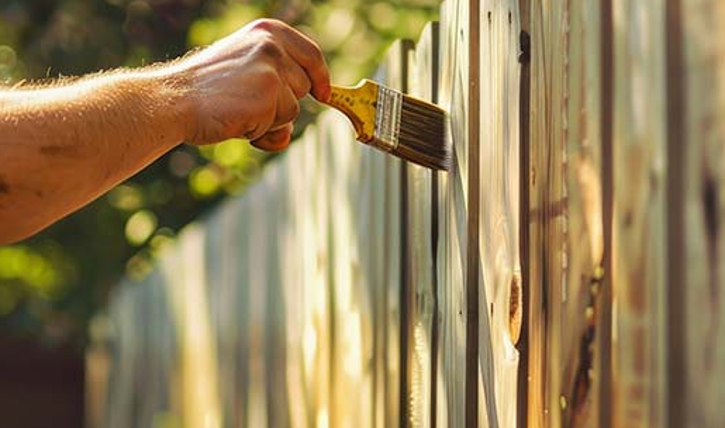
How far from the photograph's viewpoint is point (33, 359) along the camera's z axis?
80.6 ft

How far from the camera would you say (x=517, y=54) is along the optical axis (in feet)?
7.83

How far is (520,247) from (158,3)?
8.12 m

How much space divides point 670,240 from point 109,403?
39.2 feet

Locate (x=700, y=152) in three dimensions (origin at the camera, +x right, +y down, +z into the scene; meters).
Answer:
(0.33, -0.06, 1.61)

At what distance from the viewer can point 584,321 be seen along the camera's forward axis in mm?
1983

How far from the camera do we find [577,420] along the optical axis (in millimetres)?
2013

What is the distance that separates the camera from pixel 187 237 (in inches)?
355

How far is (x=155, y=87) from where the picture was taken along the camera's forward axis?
2484 mm

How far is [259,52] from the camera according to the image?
269cm

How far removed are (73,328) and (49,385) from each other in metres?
7.90

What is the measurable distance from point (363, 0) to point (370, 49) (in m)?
0.30

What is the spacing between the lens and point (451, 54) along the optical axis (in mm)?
2965

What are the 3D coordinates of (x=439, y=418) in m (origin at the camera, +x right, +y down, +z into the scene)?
(0.14, 0.38, 2.99)

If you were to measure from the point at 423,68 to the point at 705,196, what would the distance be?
1.77 meters

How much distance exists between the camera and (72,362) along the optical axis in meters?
25.4

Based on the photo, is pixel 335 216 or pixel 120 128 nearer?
pixel 120 128

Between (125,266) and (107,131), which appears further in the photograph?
(125,266)

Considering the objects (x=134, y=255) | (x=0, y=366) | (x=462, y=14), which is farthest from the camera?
(x=0, y=366)

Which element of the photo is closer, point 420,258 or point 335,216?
point 420,258

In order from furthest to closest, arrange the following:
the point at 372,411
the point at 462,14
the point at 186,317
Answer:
the point at 186,317 > the point at 372,411 > the point at 462,14

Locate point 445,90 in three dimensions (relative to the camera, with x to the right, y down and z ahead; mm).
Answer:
(156, -231, 3041)

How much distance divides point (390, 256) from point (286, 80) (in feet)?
3.06
